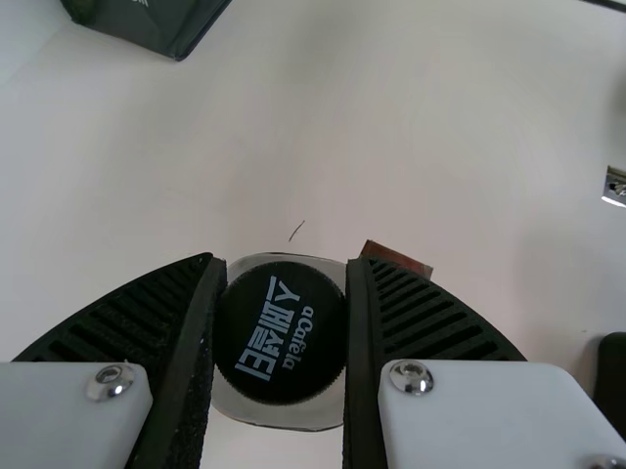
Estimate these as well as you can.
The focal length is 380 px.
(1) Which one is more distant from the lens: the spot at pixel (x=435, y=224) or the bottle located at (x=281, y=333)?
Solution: The farther one is the spot at pixel (x=435, y=224).
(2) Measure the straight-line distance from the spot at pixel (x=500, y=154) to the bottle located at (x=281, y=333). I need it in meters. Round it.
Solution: It's about 0.33m.
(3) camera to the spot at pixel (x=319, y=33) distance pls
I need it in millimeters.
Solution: Approximately 406mm.
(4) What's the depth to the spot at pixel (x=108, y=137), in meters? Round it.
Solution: The camera is 0.35m from the spot at pixel (x=108, y=137).
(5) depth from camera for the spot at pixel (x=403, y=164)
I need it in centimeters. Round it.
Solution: 35cm from the camera.
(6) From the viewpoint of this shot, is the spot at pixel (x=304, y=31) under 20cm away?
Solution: nope
